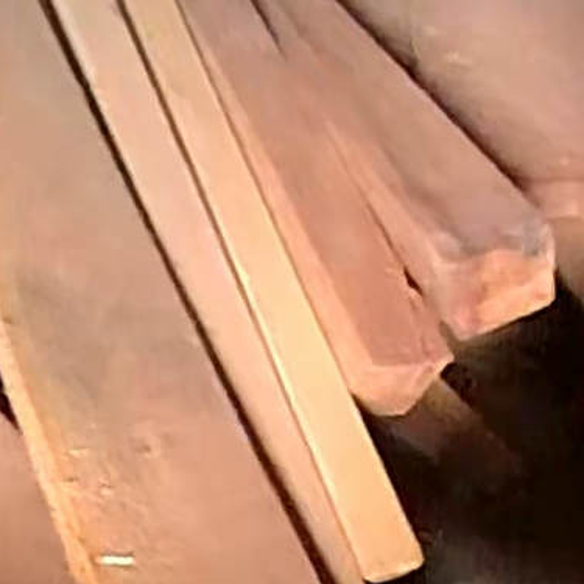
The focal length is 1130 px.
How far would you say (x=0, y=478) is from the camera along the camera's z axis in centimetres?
69.4

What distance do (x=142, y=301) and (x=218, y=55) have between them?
0.263 m

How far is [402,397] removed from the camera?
29.84 inches

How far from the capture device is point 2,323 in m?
0.666

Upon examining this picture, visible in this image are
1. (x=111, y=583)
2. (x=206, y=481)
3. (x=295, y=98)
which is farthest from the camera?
(x=295, y=98)

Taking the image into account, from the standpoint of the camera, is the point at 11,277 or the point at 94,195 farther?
the point at 94,195

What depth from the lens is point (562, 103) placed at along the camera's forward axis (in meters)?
0.975

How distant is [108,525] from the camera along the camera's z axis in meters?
0.605

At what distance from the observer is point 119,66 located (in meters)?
0.846

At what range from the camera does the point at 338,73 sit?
0.881 meters

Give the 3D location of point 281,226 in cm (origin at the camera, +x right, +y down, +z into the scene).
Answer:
(-0.8, -4.5, 77.8)

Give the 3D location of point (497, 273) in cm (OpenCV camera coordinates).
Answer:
(12.9, -1.2, 70.8)

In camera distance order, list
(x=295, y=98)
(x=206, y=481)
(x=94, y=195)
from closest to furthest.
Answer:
(x=206, y=481)
(x=94, y=195)
(x=295, y=98)

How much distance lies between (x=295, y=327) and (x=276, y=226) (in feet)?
0.266

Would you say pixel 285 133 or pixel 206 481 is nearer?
pixel 206 481

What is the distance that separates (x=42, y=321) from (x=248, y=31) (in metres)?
0.358

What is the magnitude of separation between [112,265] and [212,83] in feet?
0.675

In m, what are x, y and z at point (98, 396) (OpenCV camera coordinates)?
(-0.112, 0.061, 0.651)

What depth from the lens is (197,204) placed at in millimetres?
792

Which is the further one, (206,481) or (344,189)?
(344,189)

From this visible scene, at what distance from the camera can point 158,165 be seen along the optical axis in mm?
805

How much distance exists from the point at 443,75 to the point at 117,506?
0.507 m

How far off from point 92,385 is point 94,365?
1.4 centimetres
